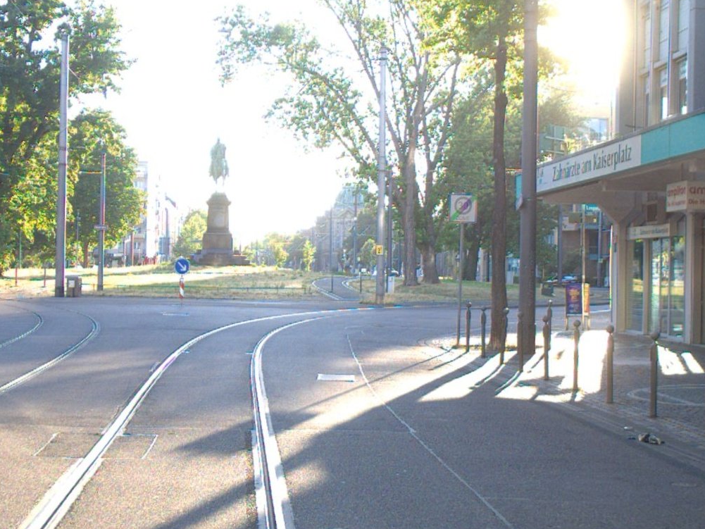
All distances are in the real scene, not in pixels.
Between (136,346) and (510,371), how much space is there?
23.2 feet

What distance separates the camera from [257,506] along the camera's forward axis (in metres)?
7.52

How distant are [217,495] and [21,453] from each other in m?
2.41

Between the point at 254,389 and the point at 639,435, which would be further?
the point at 254,389

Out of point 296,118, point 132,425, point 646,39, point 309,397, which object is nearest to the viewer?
point 132,425

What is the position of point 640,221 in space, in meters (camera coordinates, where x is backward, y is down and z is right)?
(-28.25, -1.00, 7.00)

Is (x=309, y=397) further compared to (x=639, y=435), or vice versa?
(x=309, y=397)

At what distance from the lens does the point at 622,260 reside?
2921 centimetres

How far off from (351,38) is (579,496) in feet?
192

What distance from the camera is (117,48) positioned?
58556mm

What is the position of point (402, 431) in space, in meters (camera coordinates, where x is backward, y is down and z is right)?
(-11.13, 1.55, 0.48)

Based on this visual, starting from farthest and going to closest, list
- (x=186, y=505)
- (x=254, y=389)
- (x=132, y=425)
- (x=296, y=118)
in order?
(x=296, y=118), (x=254, y=389), (x=132, y=425), (x=186, y=505)

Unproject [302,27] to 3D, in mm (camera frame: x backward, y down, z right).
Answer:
(-60870, -12127, -2698)

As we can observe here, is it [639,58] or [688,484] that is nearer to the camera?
[688,484]

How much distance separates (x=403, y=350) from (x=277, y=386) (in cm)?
778

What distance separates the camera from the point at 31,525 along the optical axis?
6.74 metres

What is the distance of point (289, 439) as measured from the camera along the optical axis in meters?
10.4

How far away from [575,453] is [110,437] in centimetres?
415

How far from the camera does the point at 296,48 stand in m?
61.0

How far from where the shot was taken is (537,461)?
31.5 ft

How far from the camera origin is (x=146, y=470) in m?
8.63

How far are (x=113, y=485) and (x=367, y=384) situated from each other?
7983 mm

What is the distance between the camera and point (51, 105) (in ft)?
198
